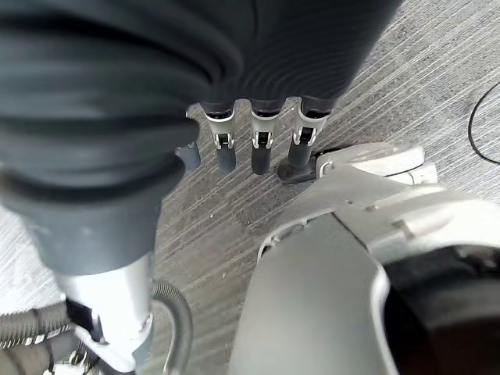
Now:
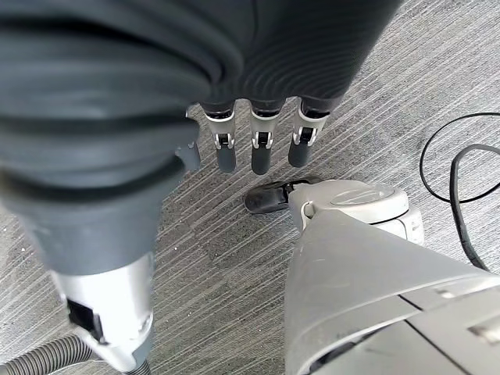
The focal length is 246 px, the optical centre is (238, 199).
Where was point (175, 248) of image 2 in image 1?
[211, 215]
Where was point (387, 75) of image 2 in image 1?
[434, 33]
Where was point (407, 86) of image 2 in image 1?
[456, 45]
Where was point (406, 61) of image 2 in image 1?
[456, 17]
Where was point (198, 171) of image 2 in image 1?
hidden
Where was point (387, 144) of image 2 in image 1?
[430, 109]
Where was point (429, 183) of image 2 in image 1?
[475, 151]
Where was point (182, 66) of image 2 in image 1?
on the gripper
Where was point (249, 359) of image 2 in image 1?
hidden
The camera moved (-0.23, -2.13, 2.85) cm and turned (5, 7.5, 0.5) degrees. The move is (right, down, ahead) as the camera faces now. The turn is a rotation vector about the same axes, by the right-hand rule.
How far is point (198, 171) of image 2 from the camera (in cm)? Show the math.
In image 1: hidden, so can't triangulate
Depth ~ 63.4 cm
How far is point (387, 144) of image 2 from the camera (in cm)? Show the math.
In image 1: (430, 109)
Lens distortion: small
Corrected for the turn = (430, 109) rotated by (-5, -7.5, -0.5) degrees = (378, 138)
Disparity in x = 378 - 387 = -9 px, too small to triangulate
Depth ~ 55.9 cm
